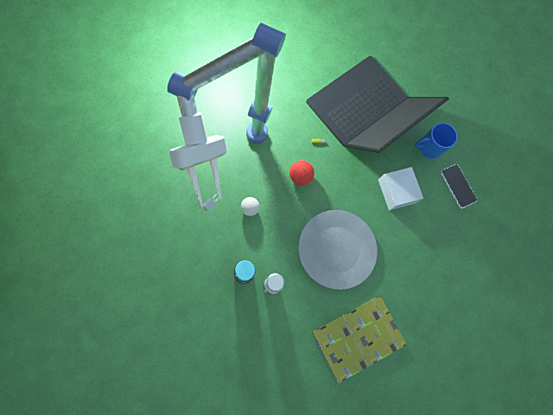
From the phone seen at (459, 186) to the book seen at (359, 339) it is 64 cm.
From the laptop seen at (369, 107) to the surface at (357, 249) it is 51 cm.
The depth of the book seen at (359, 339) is 141 cm.
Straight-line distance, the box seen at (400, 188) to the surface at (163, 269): 81 cm.
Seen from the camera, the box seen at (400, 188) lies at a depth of 150 cm.
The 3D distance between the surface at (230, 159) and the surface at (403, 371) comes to 87 cm.
